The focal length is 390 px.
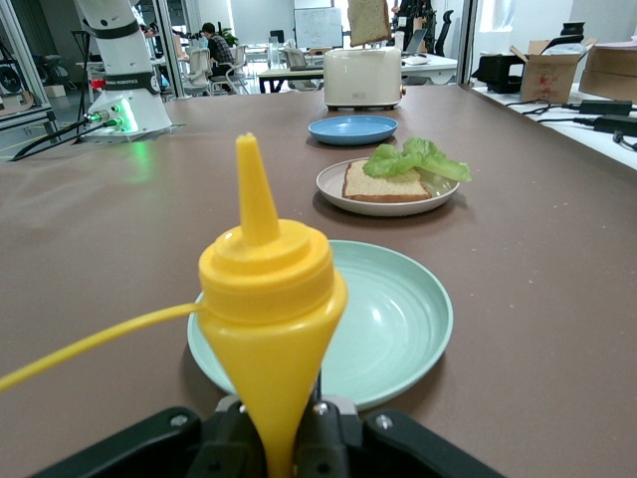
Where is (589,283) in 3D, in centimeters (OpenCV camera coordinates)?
(24.2, 3.8, 34.4)

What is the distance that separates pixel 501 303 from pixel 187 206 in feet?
1.384

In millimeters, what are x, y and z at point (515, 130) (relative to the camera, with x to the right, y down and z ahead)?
(429, -243, 846)

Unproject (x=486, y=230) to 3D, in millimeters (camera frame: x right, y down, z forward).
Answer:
(191, -12, 443)

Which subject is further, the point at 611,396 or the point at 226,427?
the point at 611,396

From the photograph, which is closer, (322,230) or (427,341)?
(427,341)

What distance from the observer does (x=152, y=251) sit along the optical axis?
0.436 metres

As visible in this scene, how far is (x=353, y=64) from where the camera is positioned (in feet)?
3.658

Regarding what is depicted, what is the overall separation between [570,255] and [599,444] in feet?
0.734

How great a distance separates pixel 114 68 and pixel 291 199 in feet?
2.257

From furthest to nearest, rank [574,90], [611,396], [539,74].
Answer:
[574,90] > [539,74] > [611,396]

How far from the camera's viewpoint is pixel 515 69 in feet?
4.599

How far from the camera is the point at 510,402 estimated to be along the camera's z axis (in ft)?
0.784

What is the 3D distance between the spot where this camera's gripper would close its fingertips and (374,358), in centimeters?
12.0

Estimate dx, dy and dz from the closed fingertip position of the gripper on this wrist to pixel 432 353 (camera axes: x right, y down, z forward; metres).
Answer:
(0.084, 0.014, 0.090)

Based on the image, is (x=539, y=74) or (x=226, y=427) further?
(x=539, y=74)

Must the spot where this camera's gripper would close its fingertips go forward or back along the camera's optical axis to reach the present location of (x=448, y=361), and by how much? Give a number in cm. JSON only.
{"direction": "forward", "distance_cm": 10.7}

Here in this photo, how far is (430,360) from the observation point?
0.776ft

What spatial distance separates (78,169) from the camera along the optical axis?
0.739 m

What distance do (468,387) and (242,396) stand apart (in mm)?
198

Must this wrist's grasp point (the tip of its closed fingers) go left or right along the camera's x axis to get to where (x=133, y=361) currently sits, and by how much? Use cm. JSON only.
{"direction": "left", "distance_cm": 12.9}

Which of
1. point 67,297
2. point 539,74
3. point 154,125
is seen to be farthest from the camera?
point 539,74

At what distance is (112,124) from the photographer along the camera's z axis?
3.137 ft

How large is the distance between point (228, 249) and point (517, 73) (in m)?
1.629

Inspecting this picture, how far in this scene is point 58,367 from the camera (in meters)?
0.283

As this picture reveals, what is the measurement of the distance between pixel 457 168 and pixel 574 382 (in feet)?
1.088

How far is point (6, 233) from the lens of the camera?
498 mm
